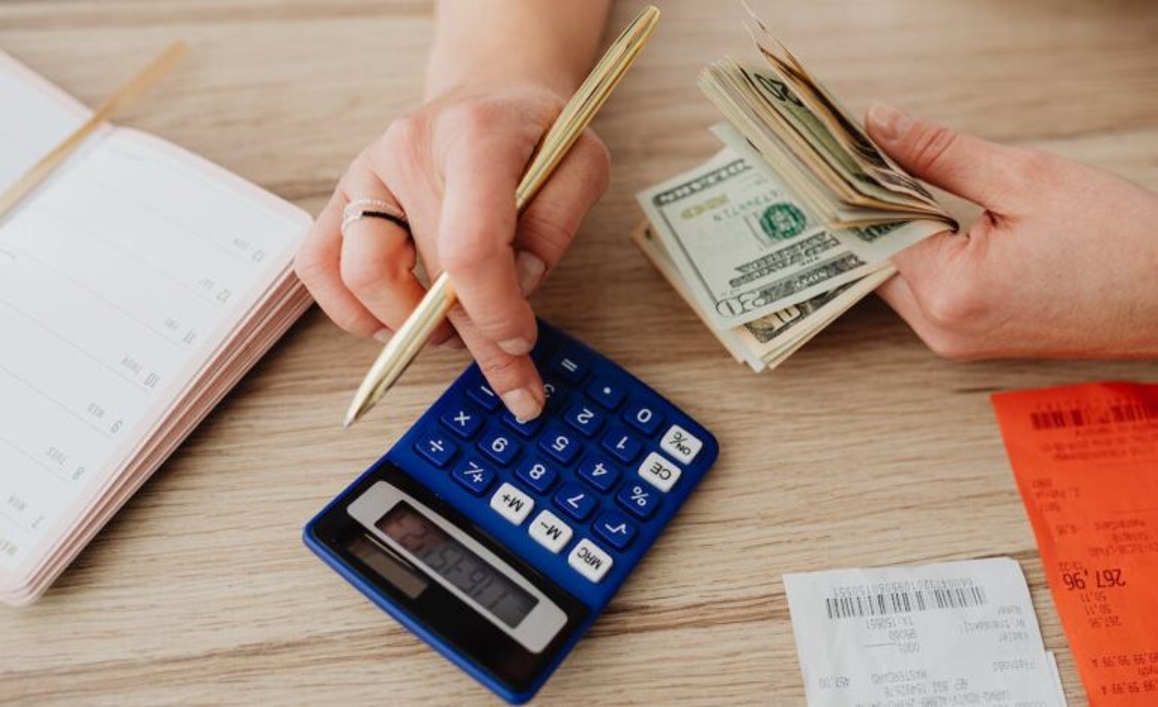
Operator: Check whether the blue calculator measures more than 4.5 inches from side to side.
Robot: Nope.
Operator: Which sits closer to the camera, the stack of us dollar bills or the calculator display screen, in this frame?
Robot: calculator display screen
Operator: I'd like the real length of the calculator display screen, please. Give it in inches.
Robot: 2.1
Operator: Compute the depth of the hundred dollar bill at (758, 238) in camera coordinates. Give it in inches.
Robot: 18.2
